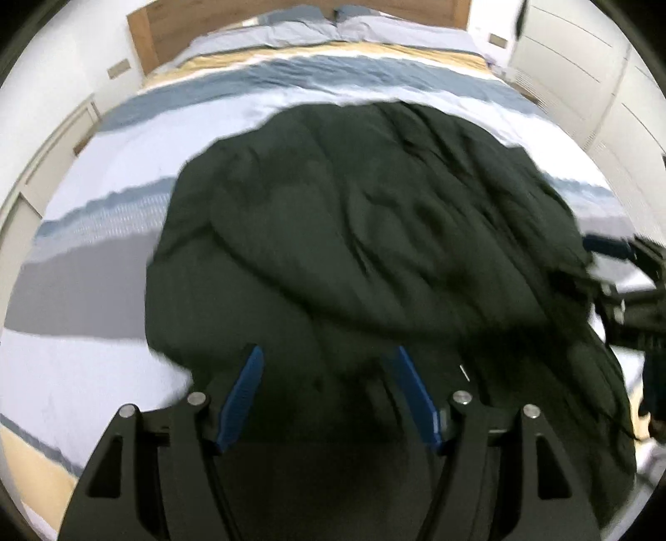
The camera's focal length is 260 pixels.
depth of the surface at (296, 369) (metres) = 0.155
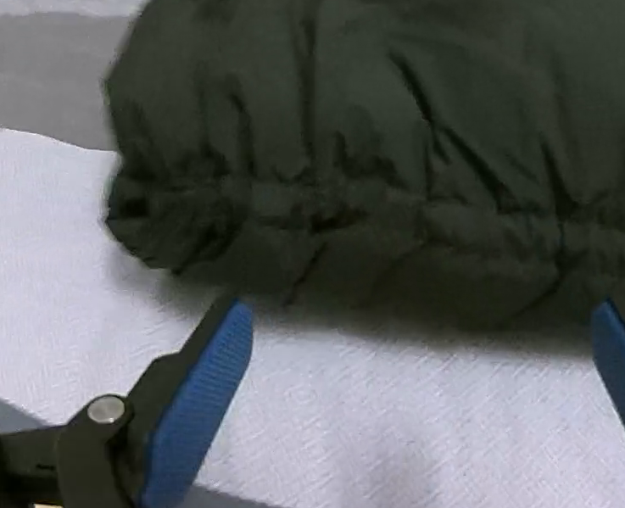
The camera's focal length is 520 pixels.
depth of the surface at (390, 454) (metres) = 0.218
